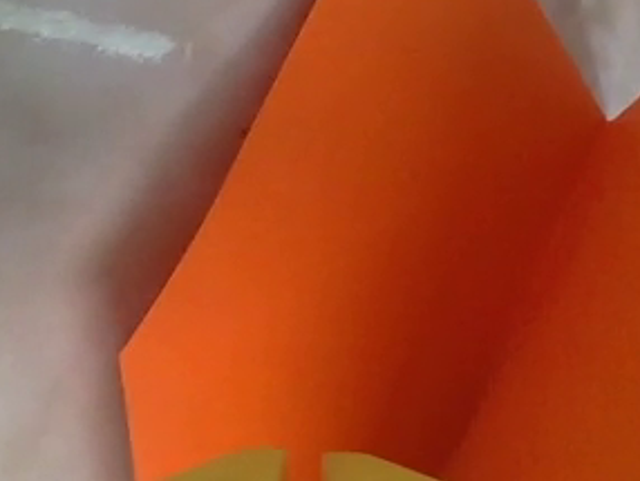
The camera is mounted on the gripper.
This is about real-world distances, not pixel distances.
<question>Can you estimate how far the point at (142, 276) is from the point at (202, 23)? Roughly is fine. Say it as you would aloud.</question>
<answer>four centimetres</answer>
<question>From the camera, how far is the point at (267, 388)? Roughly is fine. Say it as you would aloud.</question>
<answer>sixteen centimetres</answer>
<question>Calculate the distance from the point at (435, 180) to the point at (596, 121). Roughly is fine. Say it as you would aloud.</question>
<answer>five centimetres</answer>
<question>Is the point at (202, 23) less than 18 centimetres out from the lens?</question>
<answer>yes</answer>
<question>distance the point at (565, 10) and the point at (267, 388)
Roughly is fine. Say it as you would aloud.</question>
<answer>ten centimetres</answer>
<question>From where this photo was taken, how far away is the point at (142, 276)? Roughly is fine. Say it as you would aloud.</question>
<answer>thirteen centimetres</answer>
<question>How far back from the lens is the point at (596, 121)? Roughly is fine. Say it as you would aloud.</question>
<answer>twenty centimetres</answer>
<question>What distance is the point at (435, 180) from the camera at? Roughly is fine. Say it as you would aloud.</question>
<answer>seventeen centimetres</answer>
